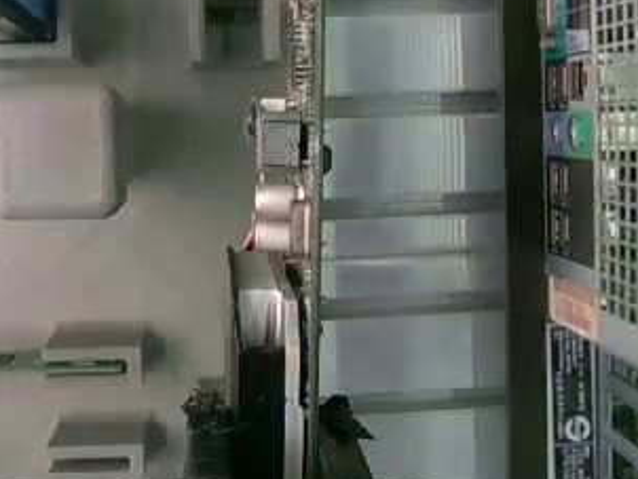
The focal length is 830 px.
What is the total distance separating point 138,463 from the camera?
0.996 feet

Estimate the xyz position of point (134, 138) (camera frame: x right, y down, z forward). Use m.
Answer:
(-0.071, -0.039, 0.311)

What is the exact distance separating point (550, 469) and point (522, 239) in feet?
0.301

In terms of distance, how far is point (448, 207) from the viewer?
1.110 feet

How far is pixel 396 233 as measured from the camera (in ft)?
1.107

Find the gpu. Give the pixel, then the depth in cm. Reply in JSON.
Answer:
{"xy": [275, 275], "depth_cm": 14.5}

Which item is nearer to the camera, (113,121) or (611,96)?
(113,121)

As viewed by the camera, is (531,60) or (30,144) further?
(531,60)

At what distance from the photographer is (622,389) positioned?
1.056 feet

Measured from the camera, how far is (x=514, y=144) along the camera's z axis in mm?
321

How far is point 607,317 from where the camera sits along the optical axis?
0.287 metres

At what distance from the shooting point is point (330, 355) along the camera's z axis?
341mm

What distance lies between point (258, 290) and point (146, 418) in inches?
8.00

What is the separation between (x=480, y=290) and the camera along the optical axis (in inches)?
13.55

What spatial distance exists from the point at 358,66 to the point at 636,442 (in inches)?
6.71

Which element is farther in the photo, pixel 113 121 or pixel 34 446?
pixel 34 446

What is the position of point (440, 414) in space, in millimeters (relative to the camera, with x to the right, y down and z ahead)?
(48, 70, 349)

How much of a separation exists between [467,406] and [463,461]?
2.3 cm
